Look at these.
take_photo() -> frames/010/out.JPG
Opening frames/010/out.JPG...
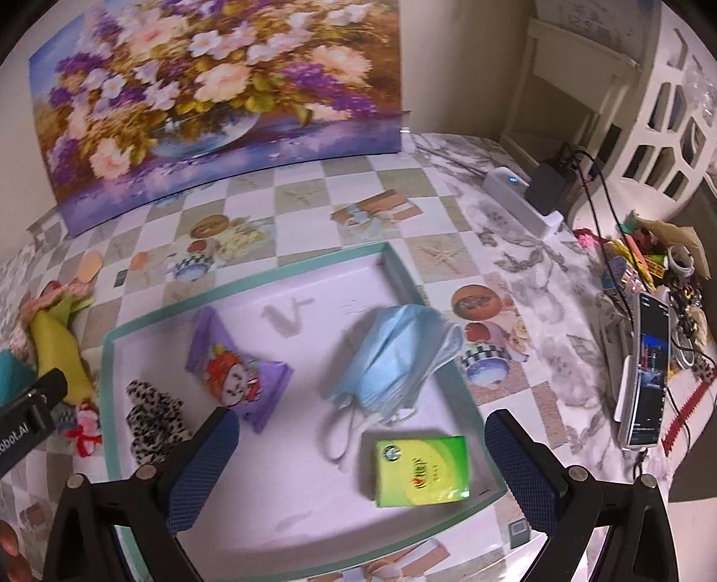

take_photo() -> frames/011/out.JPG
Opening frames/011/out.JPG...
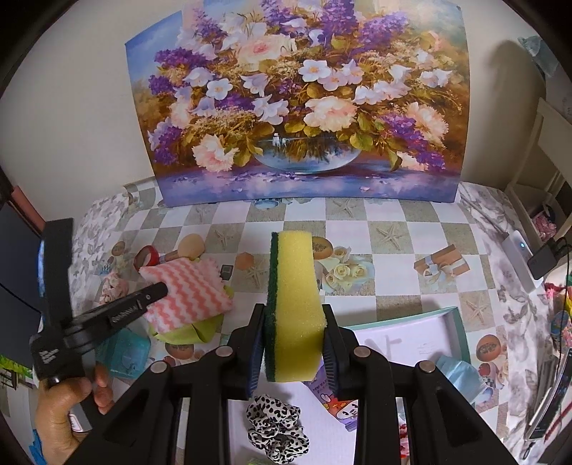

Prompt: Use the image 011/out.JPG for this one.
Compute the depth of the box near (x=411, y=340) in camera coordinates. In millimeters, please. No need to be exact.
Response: Close to 225mm.

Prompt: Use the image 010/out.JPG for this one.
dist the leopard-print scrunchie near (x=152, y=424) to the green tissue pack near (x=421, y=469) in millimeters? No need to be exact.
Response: Roughly 199mm.

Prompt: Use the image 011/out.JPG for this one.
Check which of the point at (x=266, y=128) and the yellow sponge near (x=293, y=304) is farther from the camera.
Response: The point at (x=266, y=128), by depth.

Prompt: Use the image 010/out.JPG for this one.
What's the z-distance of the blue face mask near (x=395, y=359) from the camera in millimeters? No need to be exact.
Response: That's 201mm.

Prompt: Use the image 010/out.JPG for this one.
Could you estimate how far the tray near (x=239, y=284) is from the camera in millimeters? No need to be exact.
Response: Approximately 244mm.

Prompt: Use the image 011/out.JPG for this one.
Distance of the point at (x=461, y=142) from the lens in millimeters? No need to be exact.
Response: I'd estimate 250mm.

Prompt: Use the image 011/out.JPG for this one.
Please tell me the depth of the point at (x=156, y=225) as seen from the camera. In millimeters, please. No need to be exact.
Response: Its depth is about 405mm.

